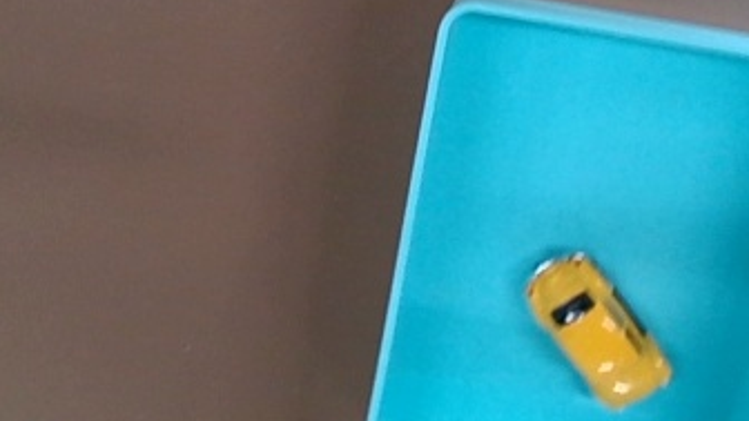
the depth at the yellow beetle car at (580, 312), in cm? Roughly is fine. about 49cm
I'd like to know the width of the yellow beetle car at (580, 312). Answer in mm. about 47mm
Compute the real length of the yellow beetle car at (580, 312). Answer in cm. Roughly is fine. about 10cm
